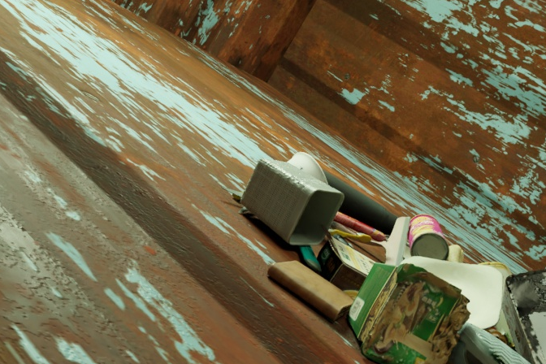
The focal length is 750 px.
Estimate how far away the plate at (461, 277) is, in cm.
112.1
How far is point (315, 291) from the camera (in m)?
0.920
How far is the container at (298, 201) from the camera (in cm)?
109.1
